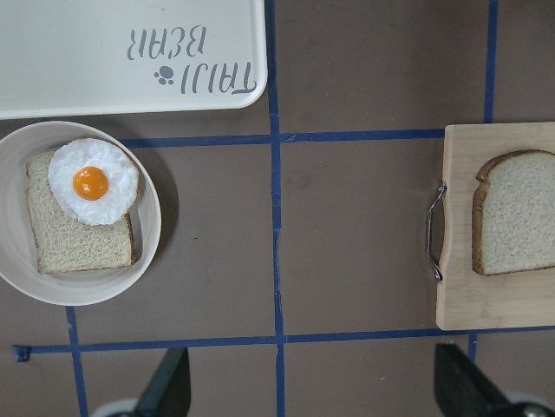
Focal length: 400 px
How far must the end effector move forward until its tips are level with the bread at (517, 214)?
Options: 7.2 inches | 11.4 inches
11.4 inches
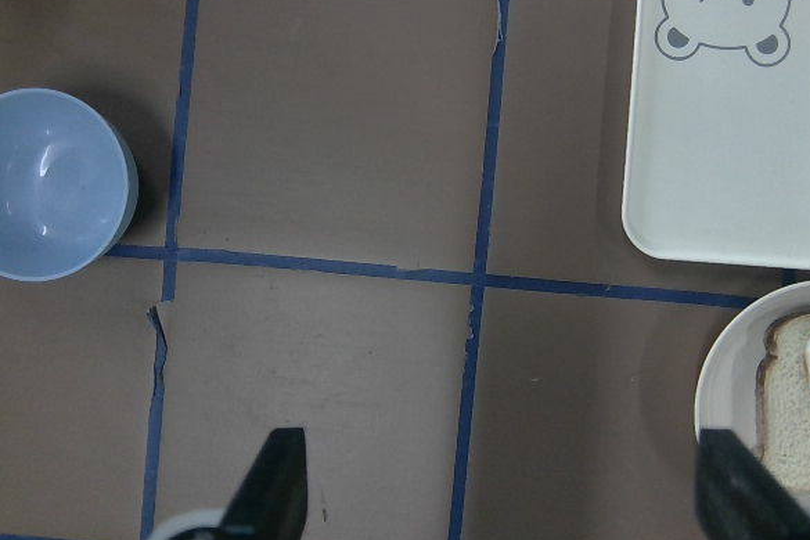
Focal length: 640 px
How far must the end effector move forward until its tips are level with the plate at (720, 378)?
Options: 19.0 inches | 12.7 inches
12.7 inches
